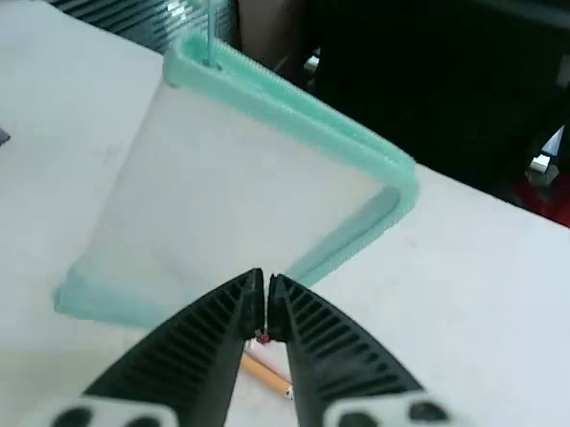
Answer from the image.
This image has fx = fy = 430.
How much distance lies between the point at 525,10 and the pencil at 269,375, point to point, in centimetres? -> Somewhere around 52.5 cm.
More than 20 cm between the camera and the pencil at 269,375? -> Yes
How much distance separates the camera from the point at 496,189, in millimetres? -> 767 mm from the camera.
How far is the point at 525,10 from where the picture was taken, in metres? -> It's roughly 0.533 m from the lens.
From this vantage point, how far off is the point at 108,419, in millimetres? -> 71 mm, roughly.
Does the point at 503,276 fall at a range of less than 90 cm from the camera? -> Yes
